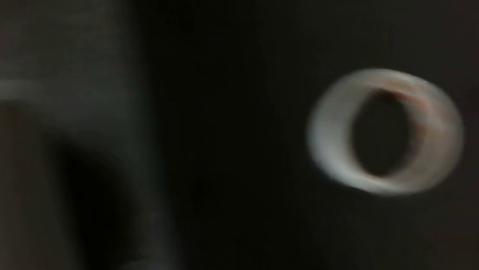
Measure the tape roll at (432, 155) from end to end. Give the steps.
True span ≈ 11.3 cm
Endpoints: (314, 110), (459, 154)
Span in pixels = sqrt((459 - 314)^2 + (154 - 110)^2) = 152 px
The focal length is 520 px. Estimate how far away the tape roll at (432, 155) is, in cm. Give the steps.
Distance from the camera = focal length * true span / span in pixels = 520 * 11.3 / 152 = 38.7 cm
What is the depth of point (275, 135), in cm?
38.0
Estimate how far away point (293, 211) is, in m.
0.373
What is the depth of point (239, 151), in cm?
37.5
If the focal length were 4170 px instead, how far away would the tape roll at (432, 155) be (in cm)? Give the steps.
Distance from the camera = focal length * true span / span in pixels = 4170 * 11.3 / 152 = 310.0 cm
